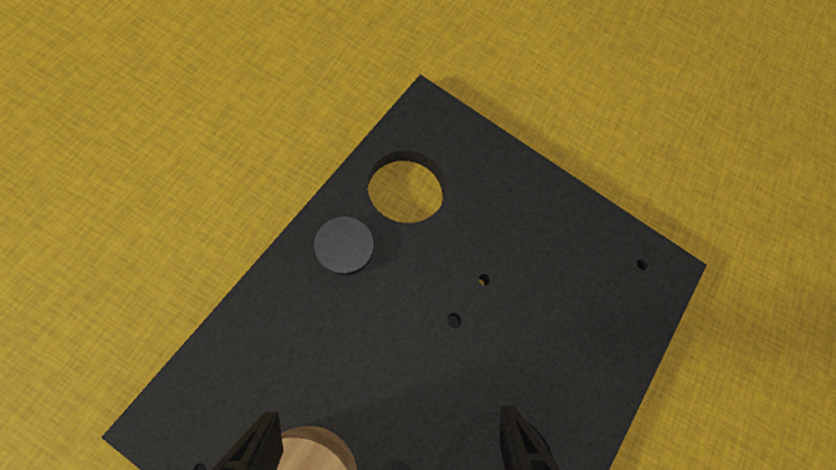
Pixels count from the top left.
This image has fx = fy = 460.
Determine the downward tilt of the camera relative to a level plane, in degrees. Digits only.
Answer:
71
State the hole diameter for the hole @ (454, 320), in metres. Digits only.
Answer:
0.006
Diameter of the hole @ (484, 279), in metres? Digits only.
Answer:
0.005
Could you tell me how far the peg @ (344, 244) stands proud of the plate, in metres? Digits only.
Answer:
0.006
